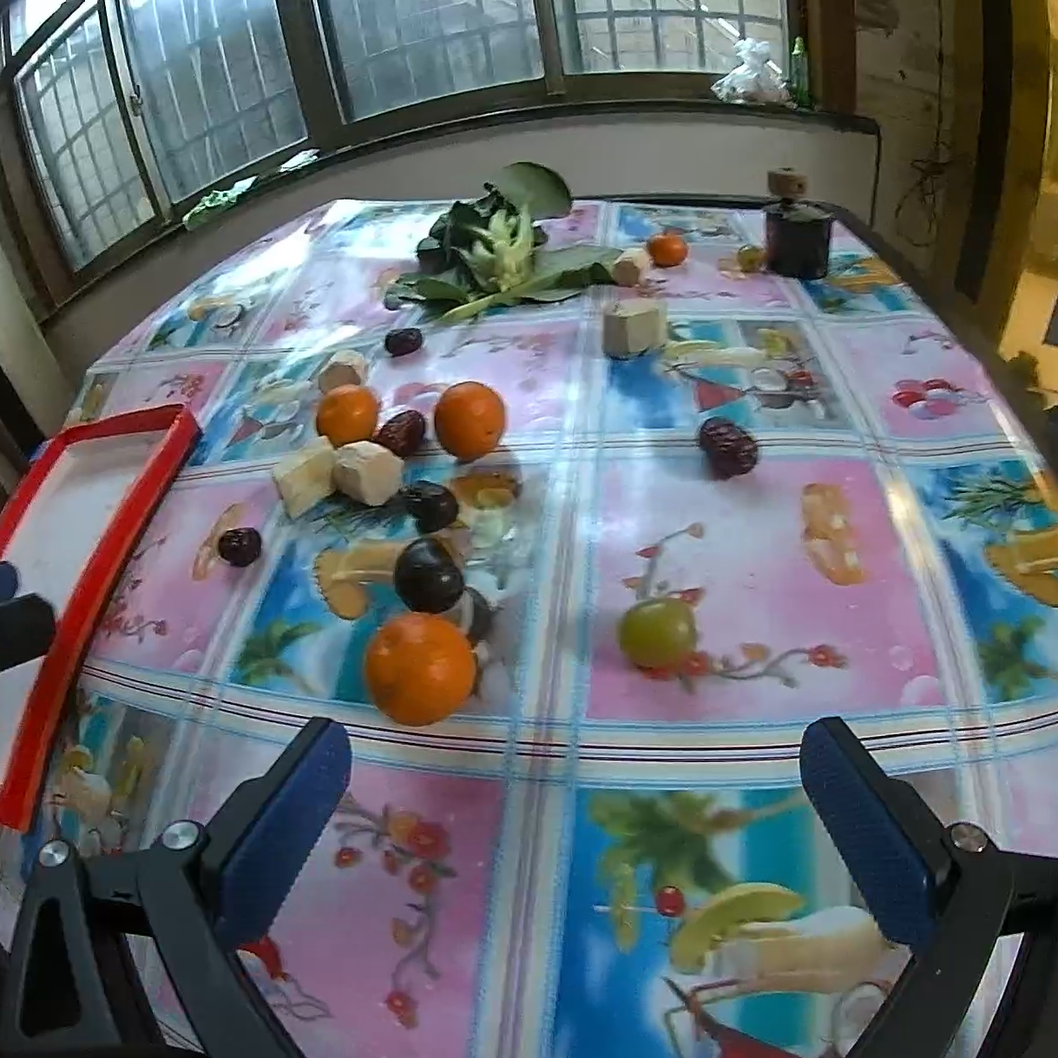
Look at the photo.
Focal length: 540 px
What would you say the width of the green fruit near x=659, y=632 is? In millimetres, please. 24 millimetres
What distance separates the green fruit near x=659, y=632 from the camera? In millimetres, please. 157 millimetres
The orange near x=417, y=667 — depth? In millimetres, please. 146 millimetres
